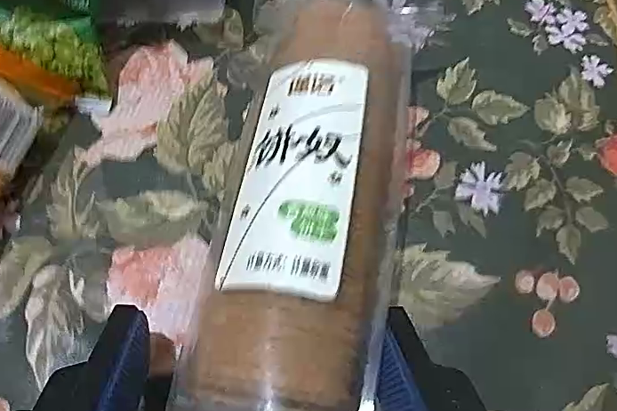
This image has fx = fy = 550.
Question: If this photo were printed across a two-page spread, which page would the floral cloth located at 589,259 be on, right or left?
Answer: right

Question: If someone looks at a mirrored copy of this photo, which side, right or left, should they search for the floral cloth located at 589,259?
Answer: left

